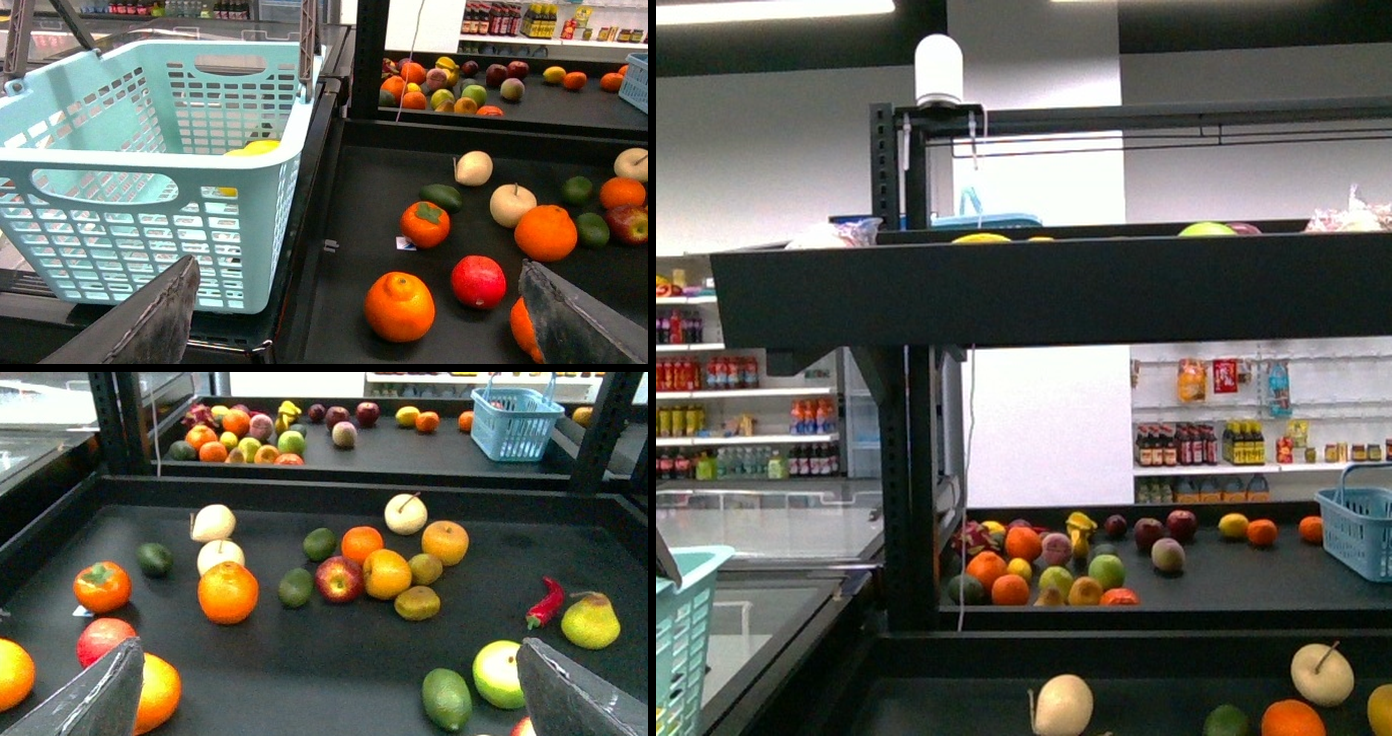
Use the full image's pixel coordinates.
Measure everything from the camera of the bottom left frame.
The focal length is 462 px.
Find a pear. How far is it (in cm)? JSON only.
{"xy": [592, 620], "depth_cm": 64.4}
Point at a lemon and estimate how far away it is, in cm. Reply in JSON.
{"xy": [408, 416], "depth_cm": 173.9}
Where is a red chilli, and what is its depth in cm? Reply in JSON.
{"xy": [546, 601], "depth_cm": 72.7}
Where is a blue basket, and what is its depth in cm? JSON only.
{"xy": [516, 423], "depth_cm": 135.3}
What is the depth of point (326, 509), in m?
1.06
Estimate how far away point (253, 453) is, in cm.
131.5
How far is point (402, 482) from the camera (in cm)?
113.2
